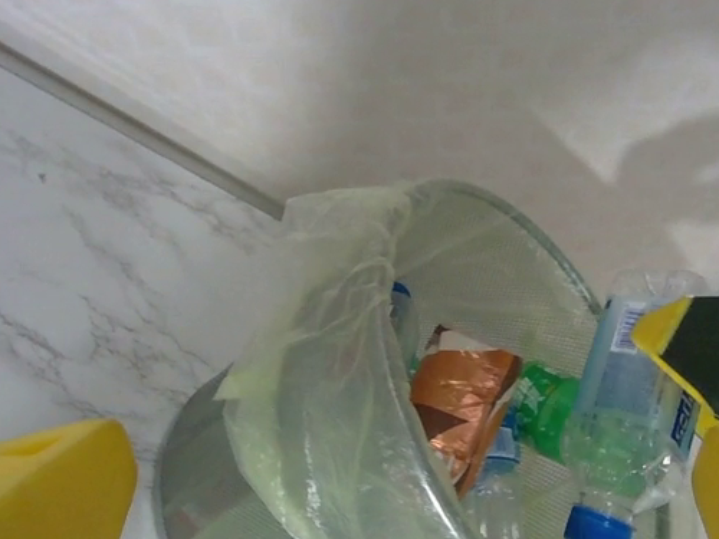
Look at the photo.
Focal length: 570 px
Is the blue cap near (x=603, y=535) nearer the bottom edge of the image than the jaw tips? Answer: yes
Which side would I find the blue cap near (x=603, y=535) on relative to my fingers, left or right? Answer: right
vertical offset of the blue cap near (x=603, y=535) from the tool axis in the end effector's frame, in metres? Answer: down by 0.181
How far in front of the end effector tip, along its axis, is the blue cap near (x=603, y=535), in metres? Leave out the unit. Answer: 0.116
